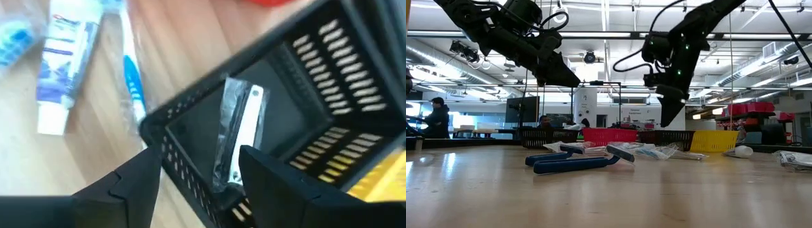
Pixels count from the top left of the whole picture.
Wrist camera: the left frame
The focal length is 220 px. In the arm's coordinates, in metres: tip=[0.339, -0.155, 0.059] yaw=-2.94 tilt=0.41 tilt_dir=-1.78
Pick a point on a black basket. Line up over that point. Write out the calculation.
Black basket: at (171, 127)
Going straight down, the gripper lands at: (182, 138)
Gap right in the picture: about -0.008 m
Gap up in the picture: about 0.009 m
Picture right, in the arm's axes = (cos(yaw), sin(yaw)) = (cos(-2.94), sin(-2.94)) = (-0.980, -0.200)
Picture up, in the arm's axes = (-sin(yaw), cos(yaw)) = (0.200, -0.980)
Move = gap right * picture right + gap up * picture up = -0.008 * (-0.980, -0.200) + 0.009 * (0.200, -0.980) = (0.010, -0.007) m
New position = tip + move = (0.339, -0.155) + (0.010, -0.007) = (0.349, -0.162) m
Distance to move = sqrt(0.010^2 + (-0.007)^2) = 0.012 m
Lined up before the move (within 0.02 m)? 0.012 < 0.02, so yes
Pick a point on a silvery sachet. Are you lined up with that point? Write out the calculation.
Silvery sachet: at (238, 133)
Going straight down, the gripper lands at: (182, 138)
Gap right in the picture: about 0.043 m
Gap up in the picture: about 0.005 m
Picture right, in the arm's axes = (cos(yaw), sin(yaw)) = (cos(-2.94), sin(-2.94)) = (-0.980, -0.200)
Picture up, in the arm's axes = (-sin(yaw), cos(yaw)) = (0.200, -0.980)
Move = gap right * picture right + gap up * picture up = 0.043 * (-0.980, -0.200) + 0.005 * (0.200, -0.980) = (-0.041, -0.013) m
New position = tip + move = (0.339, -0.155) + (-0.041, -0.013) = (0.298, -0.168) m
Distance to move = sqrt((-0.041)^2 + (-0.013)^2) = 0.043 m
Lined up (within 0.02 m)? 0.043 >= 0.02, so no
